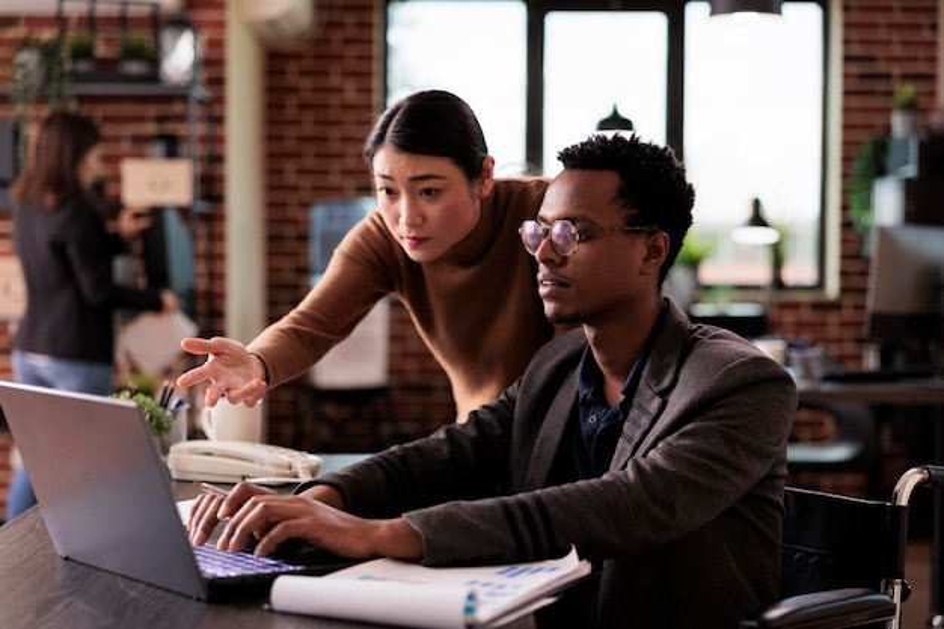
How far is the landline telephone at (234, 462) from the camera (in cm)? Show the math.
Opposite edges: (167, 459), (321, 465)
Physical span parallel to the image plane ≈ 26.1 cm
Apparent span = √((321 - 167)² + (465 - 459)²) = 154 px
Focal length ≈ 1300 px
Depth = focal length × physical span / apparent span = 1300 × 26.1 / 154 = 220.3 cm
